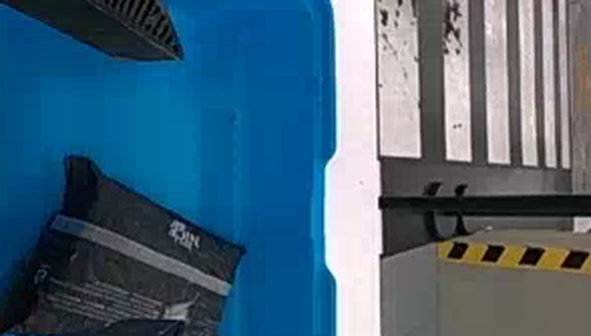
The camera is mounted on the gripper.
sensor-to-striped black package at pixel column 127, row 250 distance	26.1 cm.
far object the point at column 459, row 322 vs the point at column 340, row 188	The point at column 459, row 322.
the point at column 401, row 149 camera depth	202.5 cm.
measured distance the point at column 459, row 322 to the striped black package at pixel column 127, row 250	228.6 cm.
depth reading for the point at column 147, row 174	28.8 cm.
camera proximity the point at column 382, row 266 vs the point at column 298, row 314	The point at column 298, row 314.
the point at column 479, row 141 camera distance	281.1 cm.
